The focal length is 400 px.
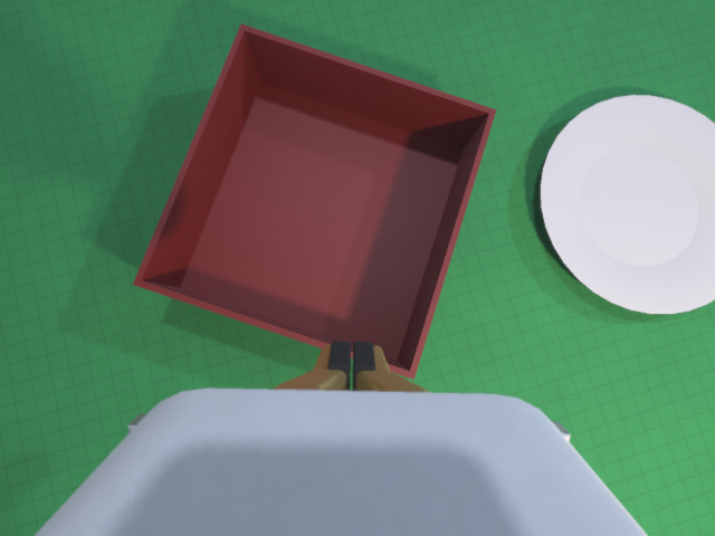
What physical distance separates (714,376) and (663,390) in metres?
0.043

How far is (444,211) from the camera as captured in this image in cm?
30.9

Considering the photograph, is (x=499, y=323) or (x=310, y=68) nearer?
(x=310, y=68)

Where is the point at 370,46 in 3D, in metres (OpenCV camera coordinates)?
(0.011, -0.185, 0.331)

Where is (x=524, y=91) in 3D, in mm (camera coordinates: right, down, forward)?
(140, -148, 331)

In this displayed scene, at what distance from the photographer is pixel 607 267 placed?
305 millimetres

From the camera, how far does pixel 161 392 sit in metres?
0.289

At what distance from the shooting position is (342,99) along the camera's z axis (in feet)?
1.004

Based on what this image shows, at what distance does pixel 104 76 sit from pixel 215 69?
3.44 inches

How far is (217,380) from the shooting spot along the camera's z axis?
0.292 metres

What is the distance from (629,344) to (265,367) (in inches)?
11.07

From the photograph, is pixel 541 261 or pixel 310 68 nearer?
pixel 310 68

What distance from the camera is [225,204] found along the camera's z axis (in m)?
0.305

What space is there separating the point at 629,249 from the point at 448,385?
0.592ft

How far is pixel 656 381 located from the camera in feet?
1.002

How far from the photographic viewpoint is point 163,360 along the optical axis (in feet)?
0.958
